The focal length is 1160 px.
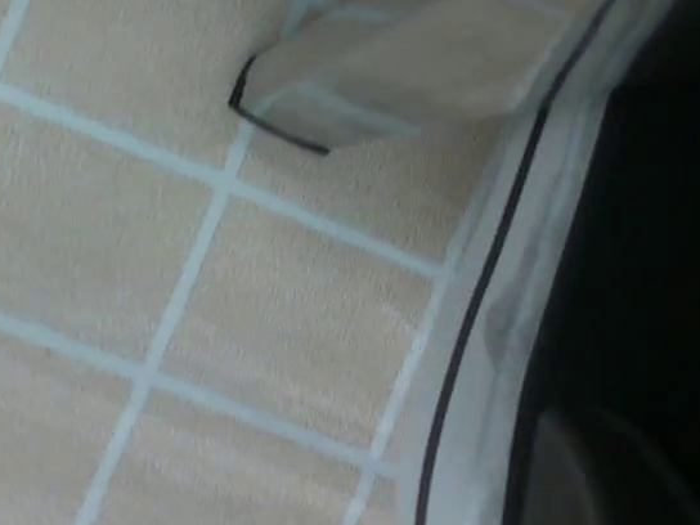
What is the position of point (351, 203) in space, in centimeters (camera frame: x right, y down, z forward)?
(0.0, -1.1, 22.4)

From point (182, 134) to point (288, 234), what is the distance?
0.091ft

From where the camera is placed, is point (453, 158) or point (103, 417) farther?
point (453, 158)

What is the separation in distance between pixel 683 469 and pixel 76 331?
0.407ft

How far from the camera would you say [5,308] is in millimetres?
203

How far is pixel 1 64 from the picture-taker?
0.20m

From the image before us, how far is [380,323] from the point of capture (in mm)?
227

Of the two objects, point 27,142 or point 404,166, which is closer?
point 27,142

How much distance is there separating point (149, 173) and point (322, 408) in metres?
0.06

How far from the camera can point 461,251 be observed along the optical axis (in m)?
0.23

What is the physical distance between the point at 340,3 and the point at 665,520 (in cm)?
14.2

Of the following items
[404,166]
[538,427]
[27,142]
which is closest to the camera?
[538,427]

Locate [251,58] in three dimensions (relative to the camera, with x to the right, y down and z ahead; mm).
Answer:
(-18, -37, 211)

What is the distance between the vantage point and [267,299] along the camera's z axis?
0.22 meters

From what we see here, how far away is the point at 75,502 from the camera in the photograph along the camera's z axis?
209 millimetres

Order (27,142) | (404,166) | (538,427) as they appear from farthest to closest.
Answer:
1. (404,166)
2. (27,142)
3. (538,427)

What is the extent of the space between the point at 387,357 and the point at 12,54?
0.09 metres

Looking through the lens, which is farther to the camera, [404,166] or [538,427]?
[404,166]

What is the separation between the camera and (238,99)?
0.692ft

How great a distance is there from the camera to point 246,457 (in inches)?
8.63

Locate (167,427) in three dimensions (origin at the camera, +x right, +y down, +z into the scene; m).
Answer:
(-0.033, 0.031, 0.214)

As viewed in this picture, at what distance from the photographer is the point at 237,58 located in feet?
0.71

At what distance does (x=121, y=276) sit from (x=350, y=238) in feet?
0.15
